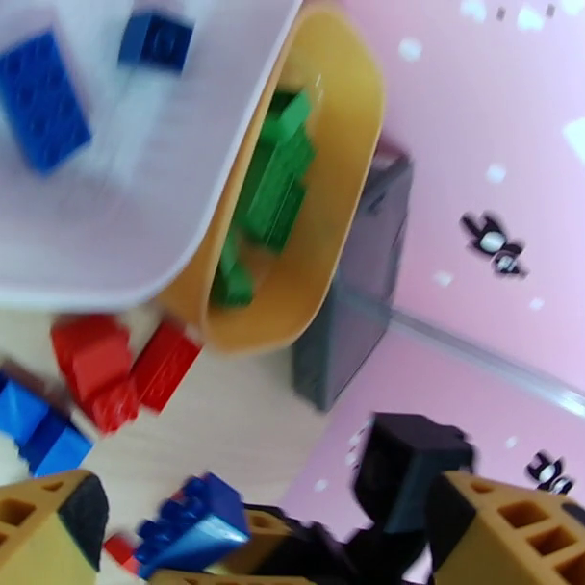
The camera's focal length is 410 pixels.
If you stood beside the camera facing the same way as the lens, which side is the white tray at pixel x=95, y=236 on, right or left?
1: left
2: right
1
Which way should the white tray at pixel x=95, y=236 slide to reach the farther side edge of the photo, left or right?
1: right
2: left
1
Which way, right or left, is the wrong direction to pan the camera to centre the glossy blue plastic brick at pixel x=28, y=76?
1: left
2: right
2
Would rotating the camera to the left push the glossy blue plastic brick at pixel x=28, y=76 further from the centre of view?
1: yes
2: no
2
